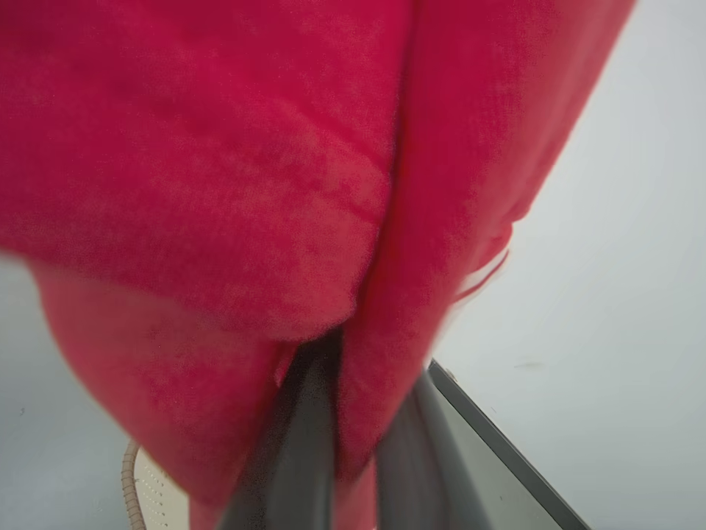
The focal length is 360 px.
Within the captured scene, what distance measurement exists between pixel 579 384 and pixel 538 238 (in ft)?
0.639

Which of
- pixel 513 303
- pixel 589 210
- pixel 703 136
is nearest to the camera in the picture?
pixel 703 136

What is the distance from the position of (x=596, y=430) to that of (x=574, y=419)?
0.086ft

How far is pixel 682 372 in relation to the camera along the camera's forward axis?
15.05 inches

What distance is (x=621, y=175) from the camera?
38.7cm

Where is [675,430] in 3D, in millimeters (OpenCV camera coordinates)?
(356, 182, 398)

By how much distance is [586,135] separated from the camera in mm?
402

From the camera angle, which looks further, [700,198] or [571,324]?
[571,324]

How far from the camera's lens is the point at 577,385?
1.548ft

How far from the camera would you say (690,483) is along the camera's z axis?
39.6cm

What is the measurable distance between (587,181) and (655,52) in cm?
13.2

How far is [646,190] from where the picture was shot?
14.67 inches

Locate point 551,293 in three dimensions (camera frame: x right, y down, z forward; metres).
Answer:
(0.254, 0.036, 0.472)

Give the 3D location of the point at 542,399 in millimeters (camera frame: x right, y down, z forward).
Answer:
(264, 187, 511)

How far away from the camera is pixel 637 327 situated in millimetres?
406

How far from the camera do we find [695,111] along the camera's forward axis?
0.329 m

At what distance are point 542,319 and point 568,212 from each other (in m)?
0.145

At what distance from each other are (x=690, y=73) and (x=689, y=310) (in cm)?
22.7

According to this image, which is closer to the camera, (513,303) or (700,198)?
(700,198)

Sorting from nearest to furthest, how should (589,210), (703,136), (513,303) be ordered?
(703,136), (589,210), (513,303)

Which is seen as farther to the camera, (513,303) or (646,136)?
(513,303)

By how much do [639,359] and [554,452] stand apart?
0.636ft

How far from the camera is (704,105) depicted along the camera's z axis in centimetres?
32.4
